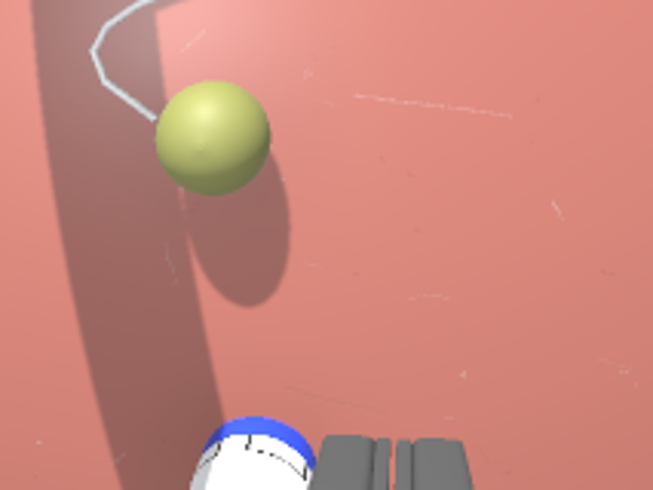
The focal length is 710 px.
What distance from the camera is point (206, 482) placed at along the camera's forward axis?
25.3 cm

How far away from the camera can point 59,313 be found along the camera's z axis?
285mm

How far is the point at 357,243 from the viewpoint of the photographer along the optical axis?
0.271 meters

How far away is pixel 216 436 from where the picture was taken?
289 millimetres

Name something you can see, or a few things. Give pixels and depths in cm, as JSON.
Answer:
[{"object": "ball", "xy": [213, 139], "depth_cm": 22.3}]

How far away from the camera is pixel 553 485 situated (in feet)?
0.975
